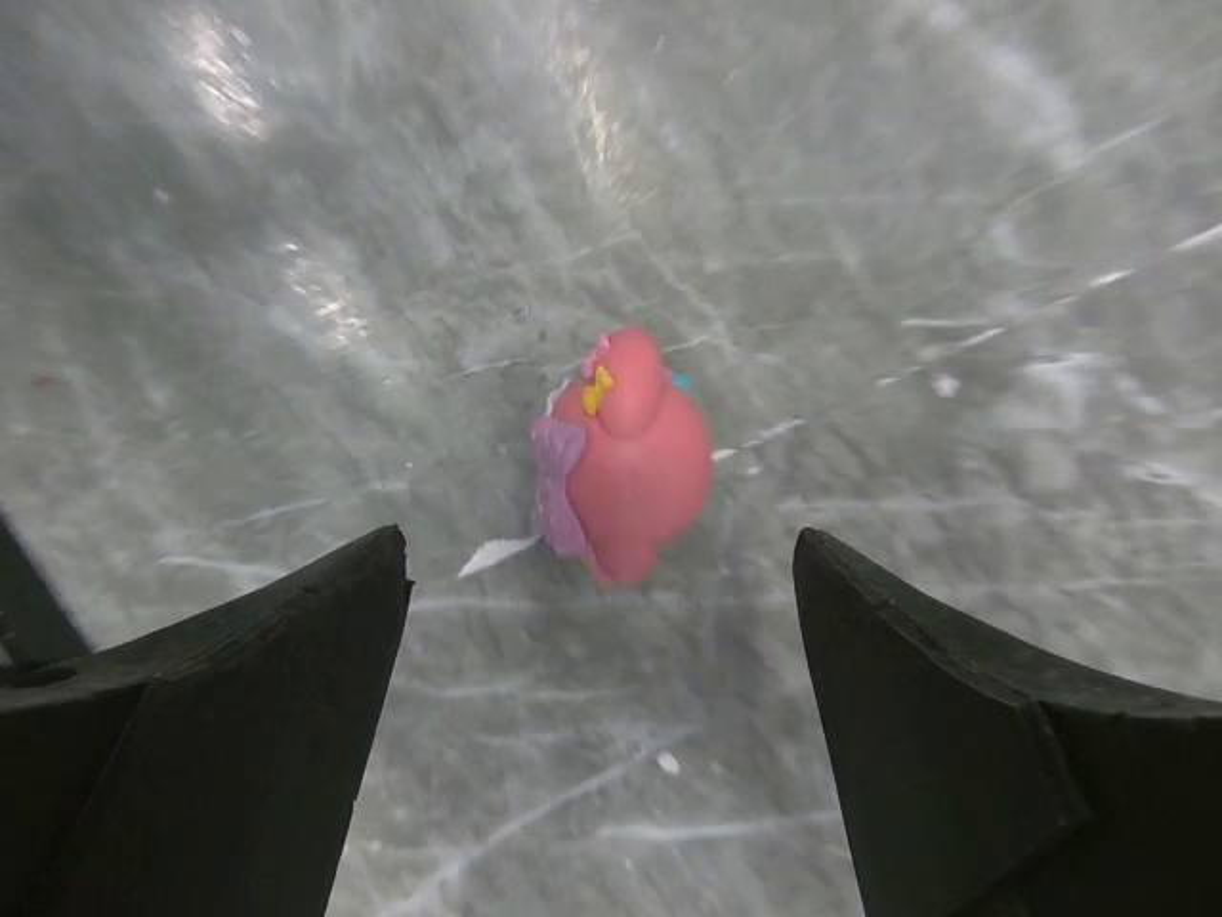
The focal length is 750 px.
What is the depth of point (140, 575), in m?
0.210
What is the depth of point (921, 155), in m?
0.204
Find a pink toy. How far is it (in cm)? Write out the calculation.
Location: (621, 447)
Edge pixels: (553, 549), (680, 389)
Size in pixels = √((680 − 553)² + (549 − 389)²) = 204 px
True size ≈ 4.5 cm
Distance = focal length × true size / size in pixels = 750 × 4.5 / 204 = 16.5 cm
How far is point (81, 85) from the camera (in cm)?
18.4
